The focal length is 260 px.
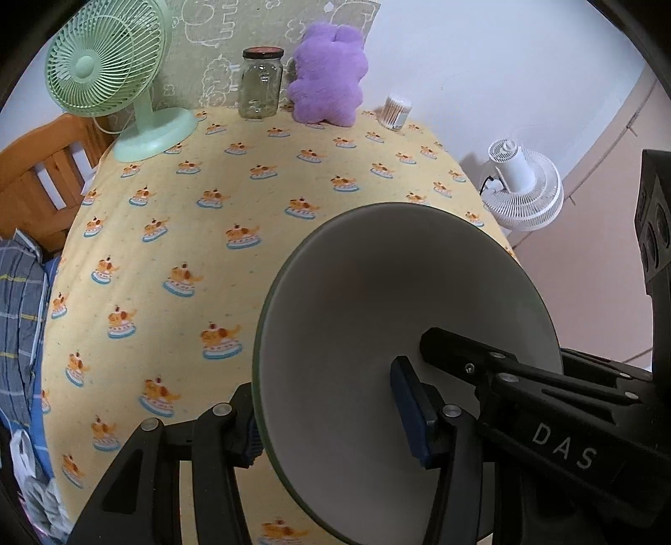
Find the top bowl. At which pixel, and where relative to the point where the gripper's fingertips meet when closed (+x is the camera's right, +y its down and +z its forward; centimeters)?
(378, 302), offset (1.8, -3.1, -1.8)

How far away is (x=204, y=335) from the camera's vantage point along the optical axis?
211 millimetres

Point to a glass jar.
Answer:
(260,84)

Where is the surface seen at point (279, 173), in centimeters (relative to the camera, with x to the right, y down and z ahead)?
(-8.1, -16.4, 32.1)

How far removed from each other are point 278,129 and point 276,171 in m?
0.125

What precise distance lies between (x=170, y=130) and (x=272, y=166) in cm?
21.5

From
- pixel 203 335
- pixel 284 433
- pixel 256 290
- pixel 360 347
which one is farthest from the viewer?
pixel 256 290

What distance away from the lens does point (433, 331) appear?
0.390 ft

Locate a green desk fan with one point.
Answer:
(105, 63)

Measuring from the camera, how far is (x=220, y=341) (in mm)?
213

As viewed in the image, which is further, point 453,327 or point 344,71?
point 344,71

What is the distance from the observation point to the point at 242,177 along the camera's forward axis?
0.996 feet

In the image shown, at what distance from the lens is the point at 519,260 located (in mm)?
1092

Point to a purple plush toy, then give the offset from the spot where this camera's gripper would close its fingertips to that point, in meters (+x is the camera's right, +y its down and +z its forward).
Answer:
(331, 80), offset (-0.011, -0.400, 0.202)

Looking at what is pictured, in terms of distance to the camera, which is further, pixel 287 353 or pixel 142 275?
pixel 142 275

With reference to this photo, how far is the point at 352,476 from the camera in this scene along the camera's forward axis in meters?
0.079

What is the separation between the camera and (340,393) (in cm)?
9.9

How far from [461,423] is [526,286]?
72 mm

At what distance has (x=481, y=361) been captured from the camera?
90 mm

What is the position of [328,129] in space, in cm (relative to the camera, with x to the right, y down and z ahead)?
(-1.8, -29.8, 40.3)

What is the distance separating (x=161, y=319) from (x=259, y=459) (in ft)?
0.516

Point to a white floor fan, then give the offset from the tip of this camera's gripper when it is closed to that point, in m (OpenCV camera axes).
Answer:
(520, 185), offset (0.510, -0.337, 0.413)
